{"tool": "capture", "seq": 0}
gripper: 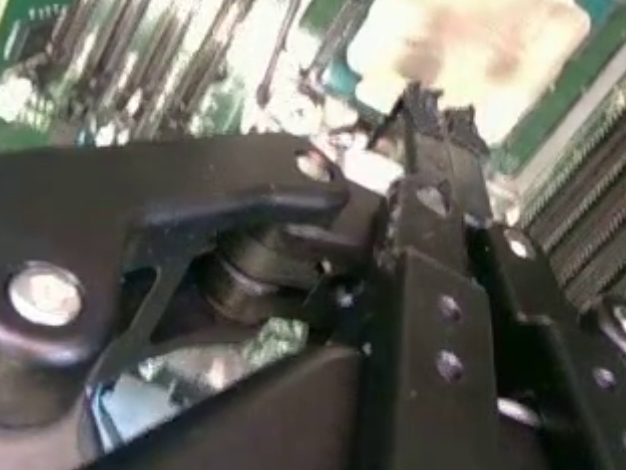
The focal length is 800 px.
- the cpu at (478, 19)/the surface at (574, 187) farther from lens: surface at (574, 187)
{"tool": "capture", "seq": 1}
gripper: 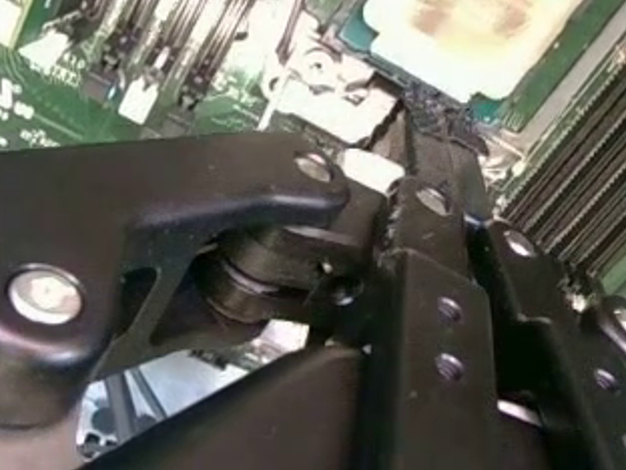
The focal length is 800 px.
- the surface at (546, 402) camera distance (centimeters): 9.3
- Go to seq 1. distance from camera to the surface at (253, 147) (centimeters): 11.3
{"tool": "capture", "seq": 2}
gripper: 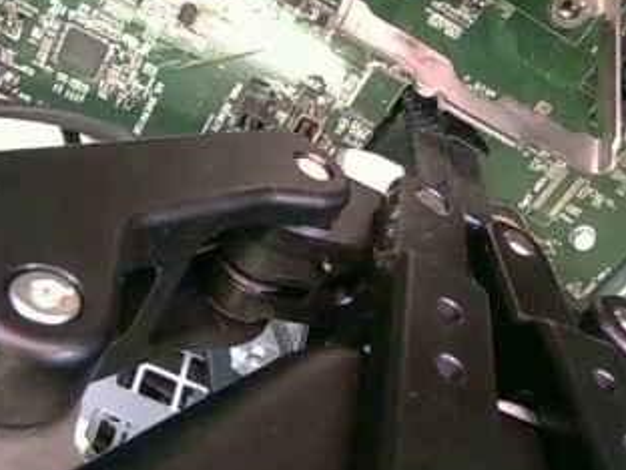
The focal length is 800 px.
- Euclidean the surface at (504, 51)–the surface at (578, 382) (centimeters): 12.8
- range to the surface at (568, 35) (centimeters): 19.5
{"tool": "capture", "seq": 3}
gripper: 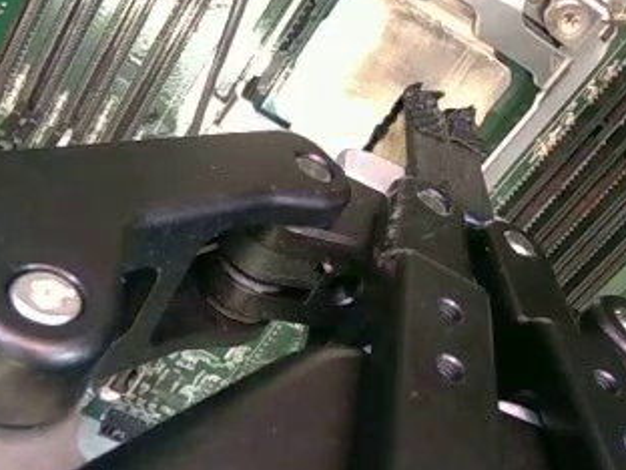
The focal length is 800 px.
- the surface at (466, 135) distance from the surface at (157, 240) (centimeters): 8.3
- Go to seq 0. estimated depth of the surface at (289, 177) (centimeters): 10.8
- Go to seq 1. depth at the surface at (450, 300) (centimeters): 9.5
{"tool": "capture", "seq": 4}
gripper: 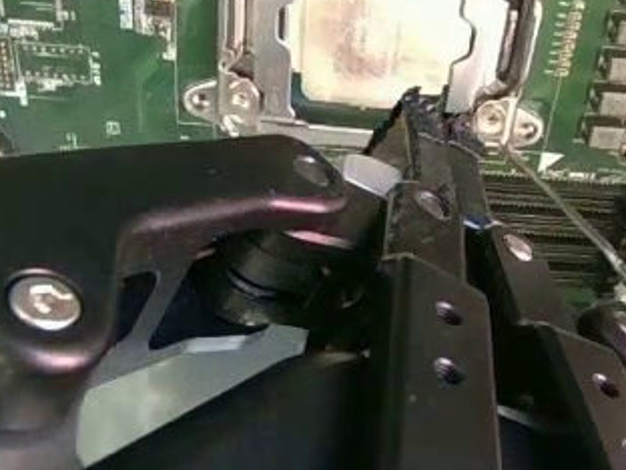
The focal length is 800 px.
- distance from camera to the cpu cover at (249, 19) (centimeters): 20.6
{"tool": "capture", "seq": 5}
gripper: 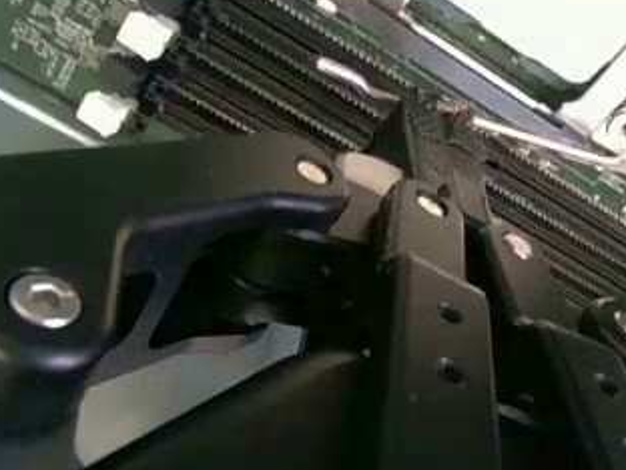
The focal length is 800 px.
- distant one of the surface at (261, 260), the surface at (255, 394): surface at (261, 260)
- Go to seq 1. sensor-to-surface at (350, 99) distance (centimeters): 20.0
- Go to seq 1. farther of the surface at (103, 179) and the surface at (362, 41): surface at (362, 41)
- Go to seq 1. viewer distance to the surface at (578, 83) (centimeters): 19.7
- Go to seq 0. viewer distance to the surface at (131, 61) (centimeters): 18.5
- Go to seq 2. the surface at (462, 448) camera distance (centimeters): 7.2
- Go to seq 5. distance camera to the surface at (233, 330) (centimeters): 10.9
